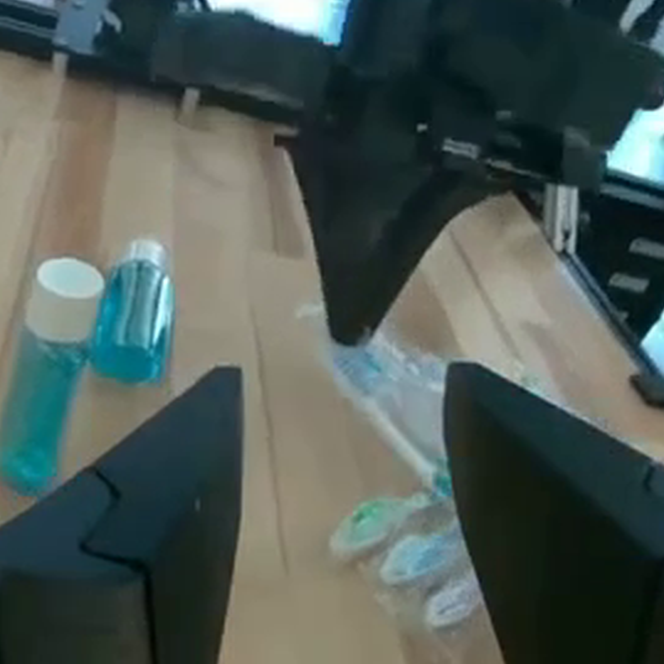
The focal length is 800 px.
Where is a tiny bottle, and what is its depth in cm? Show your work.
Pixel: (67, 282)
Edge pixels: (13, 368), (78, 383)
Size in the image = sqrt((78 - 13)^2 + (383 - 368)^2) = 67 px
Real size ≈ 2.3 cm
Depth = focal length * real size / size in the image = 800 * 2.3 / 67 = 27.5 cm
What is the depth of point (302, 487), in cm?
34.6
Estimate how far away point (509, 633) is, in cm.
8.5
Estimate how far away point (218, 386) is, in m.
0.097
